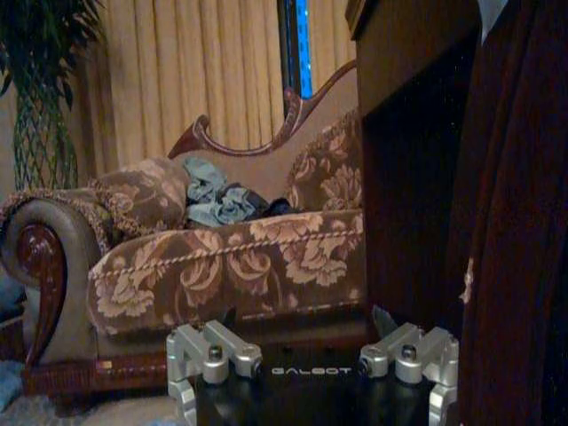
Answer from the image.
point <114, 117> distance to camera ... 2342 millimeters
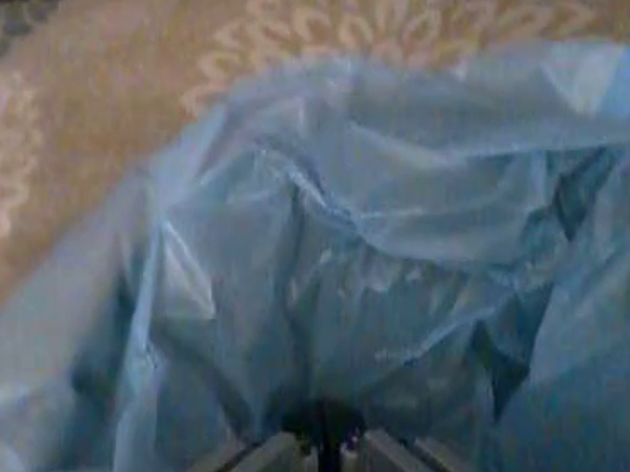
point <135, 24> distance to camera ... 704 millimeters
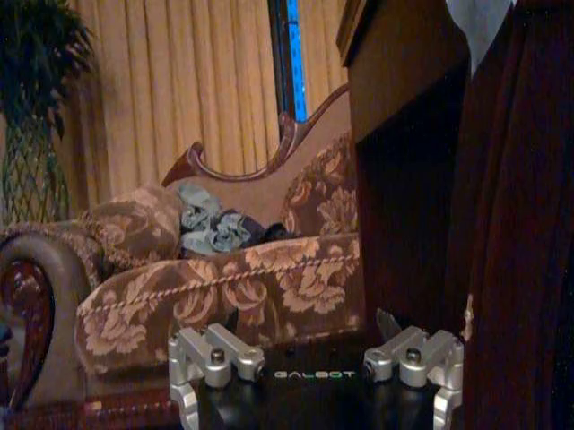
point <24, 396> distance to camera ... 955 millimeters
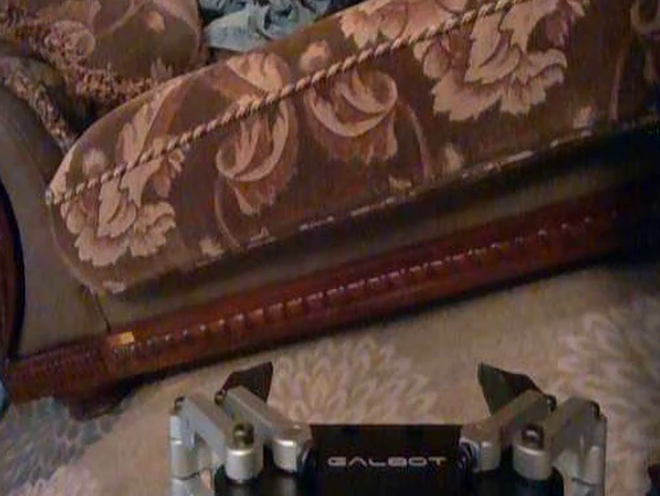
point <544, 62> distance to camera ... 566 millimeters
